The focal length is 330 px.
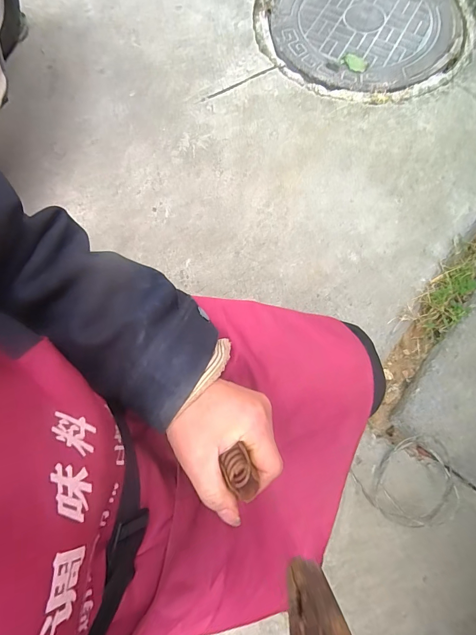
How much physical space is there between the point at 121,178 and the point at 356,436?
83.2 centimetres

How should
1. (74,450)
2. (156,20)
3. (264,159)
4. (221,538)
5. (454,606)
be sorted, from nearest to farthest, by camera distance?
1. (74,450)
2. (221,538)
3. (454,606)
4. (264,159)
5. (156,20)

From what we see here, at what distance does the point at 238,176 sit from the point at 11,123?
2.141 feet

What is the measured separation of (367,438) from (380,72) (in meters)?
1.041

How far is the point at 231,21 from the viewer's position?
96.2 centimetres

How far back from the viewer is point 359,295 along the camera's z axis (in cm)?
76.4

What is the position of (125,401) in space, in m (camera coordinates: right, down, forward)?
(-0.092, 0.067, 0.284)

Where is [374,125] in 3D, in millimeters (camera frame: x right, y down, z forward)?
(384, -541, 858)

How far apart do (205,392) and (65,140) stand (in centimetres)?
96.0

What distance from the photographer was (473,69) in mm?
887

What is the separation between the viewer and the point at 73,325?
275mm

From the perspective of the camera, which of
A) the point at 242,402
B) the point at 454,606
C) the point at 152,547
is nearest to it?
the point at 242,402

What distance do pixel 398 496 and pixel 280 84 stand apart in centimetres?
109.5

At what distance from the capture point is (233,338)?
41.1cm

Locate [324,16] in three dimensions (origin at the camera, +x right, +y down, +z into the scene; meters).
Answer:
(0.280, -0.980, 0.970)

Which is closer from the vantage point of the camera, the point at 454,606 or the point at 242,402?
the point at 242,402

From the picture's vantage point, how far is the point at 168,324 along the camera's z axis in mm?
297

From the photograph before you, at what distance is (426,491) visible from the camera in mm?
690

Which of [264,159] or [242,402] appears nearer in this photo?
[242,402]

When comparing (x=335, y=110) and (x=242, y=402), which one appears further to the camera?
(x=335, y=110)

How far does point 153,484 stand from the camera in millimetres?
325

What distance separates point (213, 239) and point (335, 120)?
49.8 centimetres

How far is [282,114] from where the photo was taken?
87.9cm
